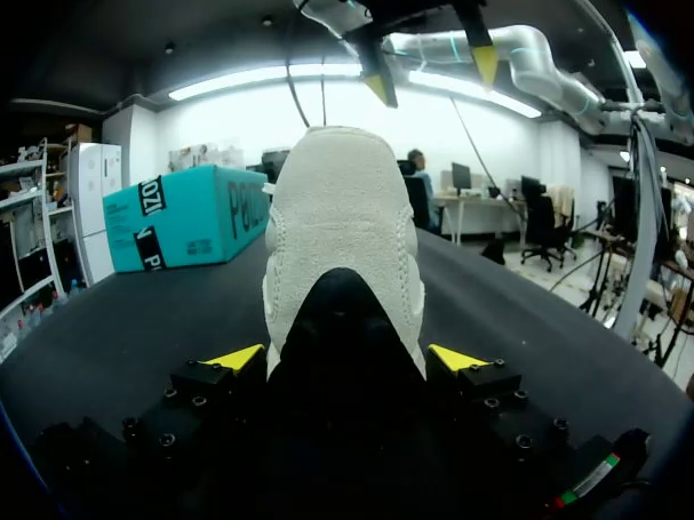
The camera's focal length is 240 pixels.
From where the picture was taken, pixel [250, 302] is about 0.223 m away.
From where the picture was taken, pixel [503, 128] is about 3.144 m away.
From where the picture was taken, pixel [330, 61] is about 2.179 m away.
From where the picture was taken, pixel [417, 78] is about 2.551 m away.
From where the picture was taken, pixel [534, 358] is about 0.115 m away.
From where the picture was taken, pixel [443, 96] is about 2.921 m away.
